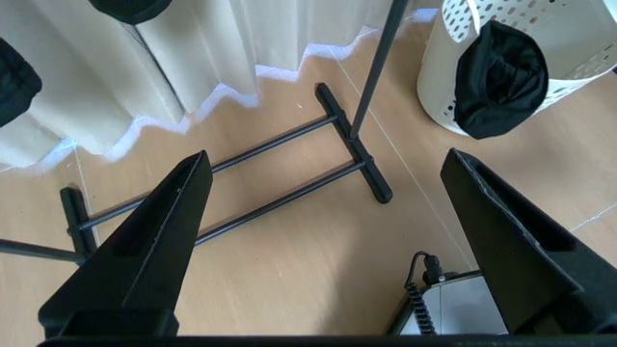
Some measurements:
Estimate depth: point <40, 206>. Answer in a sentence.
The distance from the camera to point <40, 206> comes out to 85.1 centimetres.

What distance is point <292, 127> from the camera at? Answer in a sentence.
The depth of point <292, 127> is 97.6 centimetres.

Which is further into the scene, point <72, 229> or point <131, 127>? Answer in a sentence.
Comparing point <131, 127> and point <72, 229>, the more distant object is point <131, 127>.

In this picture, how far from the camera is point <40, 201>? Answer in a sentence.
The depth of point <40, 201> is 85.6 centimetres.

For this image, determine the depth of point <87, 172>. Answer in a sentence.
From where the picture was taken, point <87, 172> is about 89.8 centimetres away.

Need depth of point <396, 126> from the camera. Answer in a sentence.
The estimated depth of point <396, 126> from the camera is 98.1 centimetres.

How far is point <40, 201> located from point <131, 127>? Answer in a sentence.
The direct distance between point <40, 201> and point <131, 127> works out to 31.2 centimetres.

